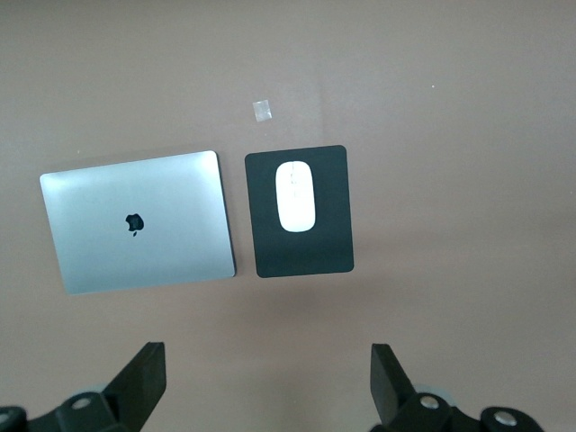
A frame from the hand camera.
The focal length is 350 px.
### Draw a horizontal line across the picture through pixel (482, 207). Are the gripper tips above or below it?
below

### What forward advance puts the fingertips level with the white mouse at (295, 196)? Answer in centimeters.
approx. 40.9 centimeters

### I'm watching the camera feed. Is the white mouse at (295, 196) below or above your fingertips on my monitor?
above

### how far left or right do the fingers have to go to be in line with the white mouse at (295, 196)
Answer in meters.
0.017 meters right

